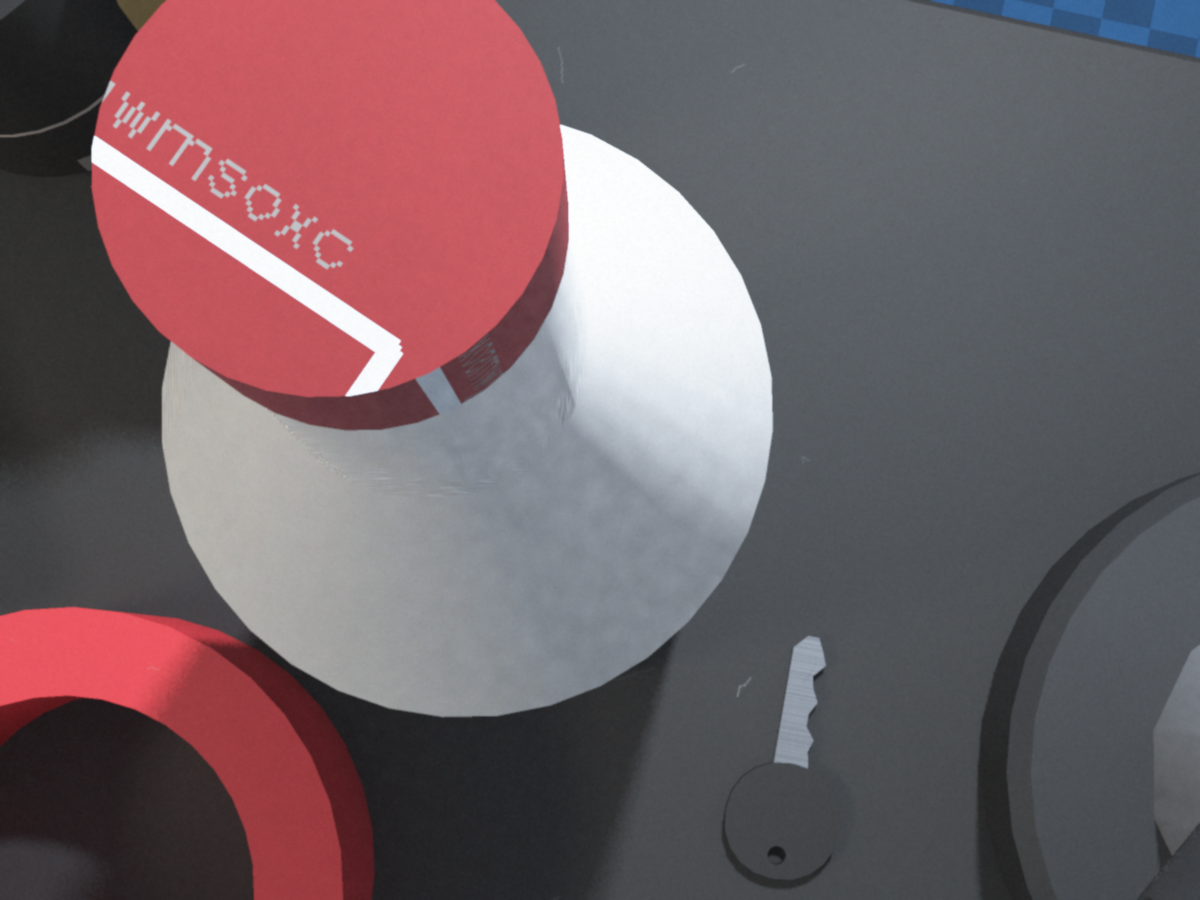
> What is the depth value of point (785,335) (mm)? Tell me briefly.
423 mm from the camera.
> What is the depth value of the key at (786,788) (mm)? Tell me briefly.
408 mm from the camera.
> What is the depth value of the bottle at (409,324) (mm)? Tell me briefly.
118 mm from the camera.
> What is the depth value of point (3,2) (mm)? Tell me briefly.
334 mm from the camera.
